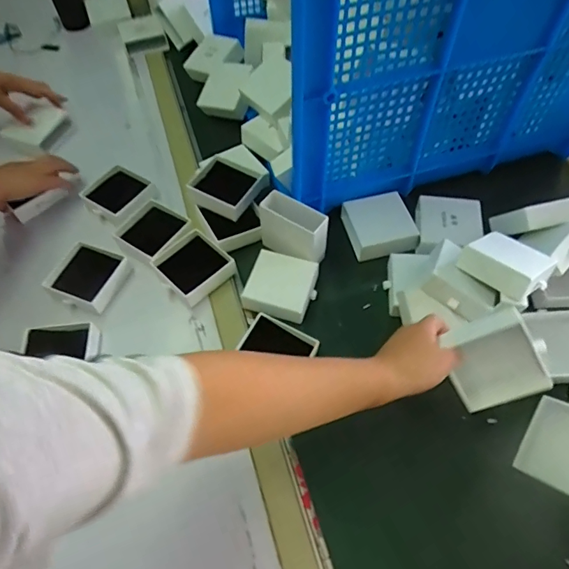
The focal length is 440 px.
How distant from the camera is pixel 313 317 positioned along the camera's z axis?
0.634m

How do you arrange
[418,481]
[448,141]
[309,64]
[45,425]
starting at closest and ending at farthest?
[45,425] → [309,64] → [418,481] → [448,141]

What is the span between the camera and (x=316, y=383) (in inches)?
15.91

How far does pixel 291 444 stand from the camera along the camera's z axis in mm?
534

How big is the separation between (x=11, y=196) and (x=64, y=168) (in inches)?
3.91

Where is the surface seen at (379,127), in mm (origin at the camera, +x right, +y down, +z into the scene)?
(135, -222, 623)

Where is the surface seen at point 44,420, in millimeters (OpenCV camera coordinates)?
(-118, 67, 218)

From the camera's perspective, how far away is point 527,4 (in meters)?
0.523

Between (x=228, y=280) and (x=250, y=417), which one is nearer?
(x=250, y=417)

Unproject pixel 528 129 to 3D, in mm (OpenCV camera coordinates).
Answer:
(399, -254, 722)

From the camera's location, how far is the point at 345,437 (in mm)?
553

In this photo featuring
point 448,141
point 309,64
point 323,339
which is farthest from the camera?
point 448,141

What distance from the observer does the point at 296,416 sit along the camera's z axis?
0.401 metres

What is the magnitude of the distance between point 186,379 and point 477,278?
1.308ft

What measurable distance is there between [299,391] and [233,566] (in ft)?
0.735

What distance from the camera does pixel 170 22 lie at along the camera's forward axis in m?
1.079

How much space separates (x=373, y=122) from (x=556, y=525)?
1.751ft

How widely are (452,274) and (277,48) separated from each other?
63.8 cm

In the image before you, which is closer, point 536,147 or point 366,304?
point 366,304

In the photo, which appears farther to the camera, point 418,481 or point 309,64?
point 418,481

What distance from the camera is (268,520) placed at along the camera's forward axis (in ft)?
1.601

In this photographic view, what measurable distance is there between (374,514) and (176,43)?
1169 millimetres

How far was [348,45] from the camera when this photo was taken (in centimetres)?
50.2
